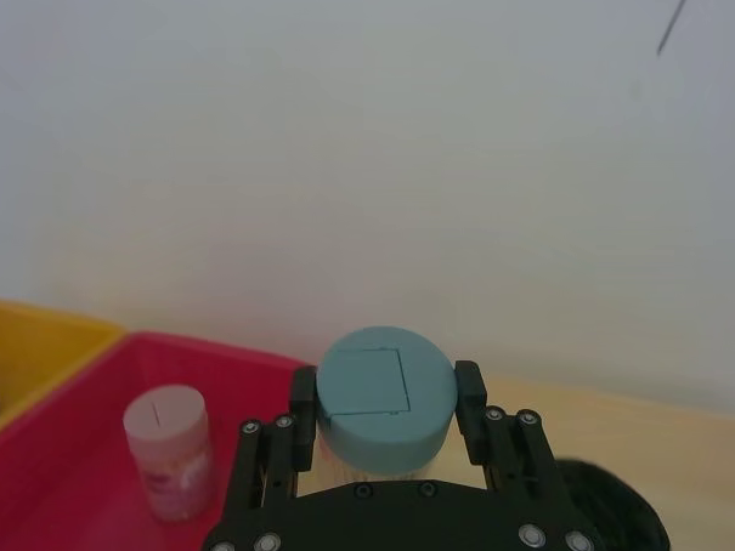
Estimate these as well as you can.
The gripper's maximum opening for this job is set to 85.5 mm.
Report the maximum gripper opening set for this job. The maximum gripper opening is set to 85.5 mm.
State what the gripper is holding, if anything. The gripper is holding a container by its round, blue-grey lid.
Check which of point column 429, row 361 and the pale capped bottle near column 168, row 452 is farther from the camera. I think the pale capped bottle near column 168, row 452.
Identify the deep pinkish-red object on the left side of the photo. It is an open bin or tray.
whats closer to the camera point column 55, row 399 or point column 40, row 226 That's point column 55, row 399.
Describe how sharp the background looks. Soft and blurry.
